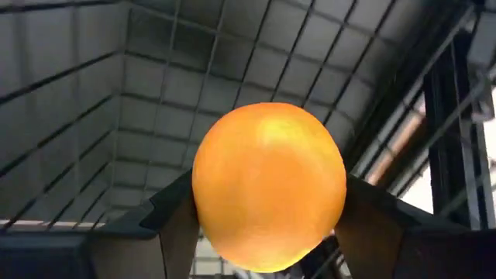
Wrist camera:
the orange-yellow fruit span across - 5 centimeters
the orange-yellow fruit depth estimate - 7 centimeters
